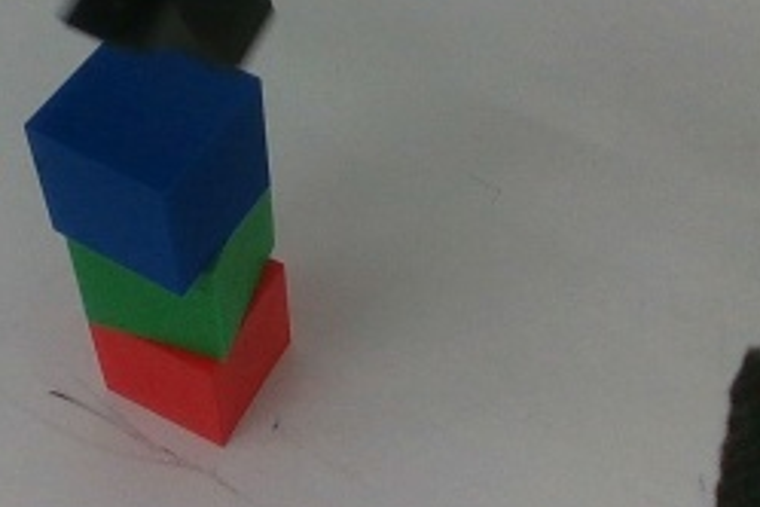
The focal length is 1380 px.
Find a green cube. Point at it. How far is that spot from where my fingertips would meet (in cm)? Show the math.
Where the fingertips would meet: pixel (299, 449), depth ≈ 11.9 cm
Green cube: pixel (190, 319), depth ≈ 43.2 cm
Ahead = object depth - fingertip depth = 43.2 - 11.9 = 31.3 cm
Right of the fingertips ≈ -1.5 cm
Down from the fingertips ≈ 4.4 cm
Distance = √(ahead² + right² + down²) = √(31.3² + (-1.5)² + 4.4²) = 31.6 cm
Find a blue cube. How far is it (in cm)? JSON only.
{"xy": [151, 148], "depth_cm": 37.3}
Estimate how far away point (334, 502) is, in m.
0.464
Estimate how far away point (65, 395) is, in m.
0.501
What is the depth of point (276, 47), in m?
0.613
